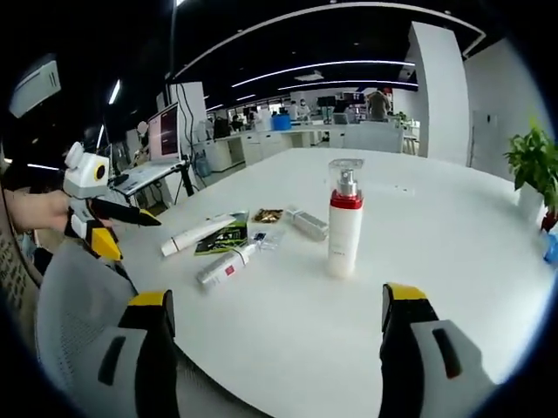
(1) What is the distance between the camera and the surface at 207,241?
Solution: 37.5cm
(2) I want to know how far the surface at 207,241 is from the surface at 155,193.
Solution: 259.2cm
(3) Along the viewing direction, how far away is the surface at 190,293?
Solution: 25.2cm
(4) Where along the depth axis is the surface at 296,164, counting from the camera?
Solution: 83.0cm
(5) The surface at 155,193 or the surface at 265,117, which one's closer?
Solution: The surface at 155,193
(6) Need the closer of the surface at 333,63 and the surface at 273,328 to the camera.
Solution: The surface at 273,328
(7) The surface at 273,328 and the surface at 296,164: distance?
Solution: 73.5cm
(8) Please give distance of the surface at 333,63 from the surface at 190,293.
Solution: 511.2cm
